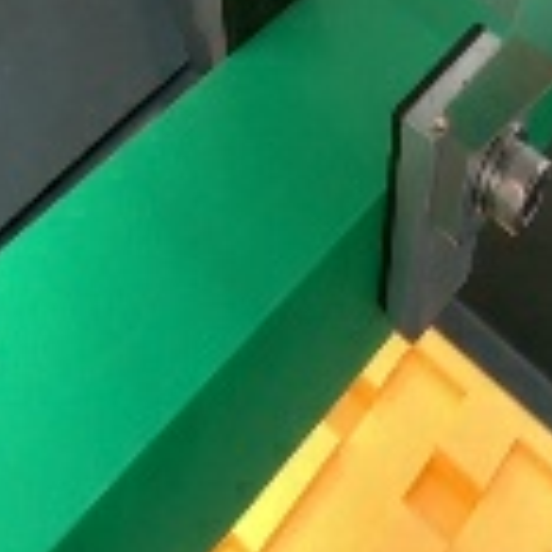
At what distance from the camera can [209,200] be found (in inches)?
5.19

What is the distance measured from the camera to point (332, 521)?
1.285 feet

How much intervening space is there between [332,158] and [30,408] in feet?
0.204

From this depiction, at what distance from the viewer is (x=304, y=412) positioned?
14.5cm

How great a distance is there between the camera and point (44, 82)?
22.50 inches

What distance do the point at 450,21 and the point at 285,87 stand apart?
3.7 centimetres

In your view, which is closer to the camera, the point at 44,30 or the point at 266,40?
the point at 266,40

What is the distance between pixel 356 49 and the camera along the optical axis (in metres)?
0.152

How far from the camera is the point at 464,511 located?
1.330ft

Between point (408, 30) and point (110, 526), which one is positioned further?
point (408, 30)

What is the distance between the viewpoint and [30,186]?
564mm

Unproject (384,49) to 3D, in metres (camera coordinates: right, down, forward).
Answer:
(0.022, -0.034, 0.151)

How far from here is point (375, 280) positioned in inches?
5.70

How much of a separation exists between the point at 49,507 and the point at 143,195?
47 mm

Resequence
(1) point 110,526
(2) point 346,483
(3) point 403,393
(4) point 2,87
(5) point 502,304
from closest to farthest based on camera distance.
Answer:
(1) point 110,526 < (2) point 346,483 < (3) point 403,393 < (5) point 502,304 < (4) point 2,87

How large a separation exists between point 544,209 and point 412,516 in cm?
15.8

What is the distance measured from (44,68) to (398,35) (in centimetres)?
47.0

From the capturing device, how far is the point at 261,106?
0.473 ft

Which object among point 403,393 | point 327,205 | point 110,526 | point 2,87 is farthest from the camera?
point 2,87

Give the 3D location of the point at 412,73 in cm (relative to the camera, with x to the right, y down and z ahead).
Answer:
(2.7, -3.0, 14.7)

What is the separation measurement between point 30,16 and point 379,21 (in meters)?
0.470

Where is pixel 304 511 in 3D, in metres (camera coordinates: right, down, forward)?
(0.016, 0.097, 0.395)
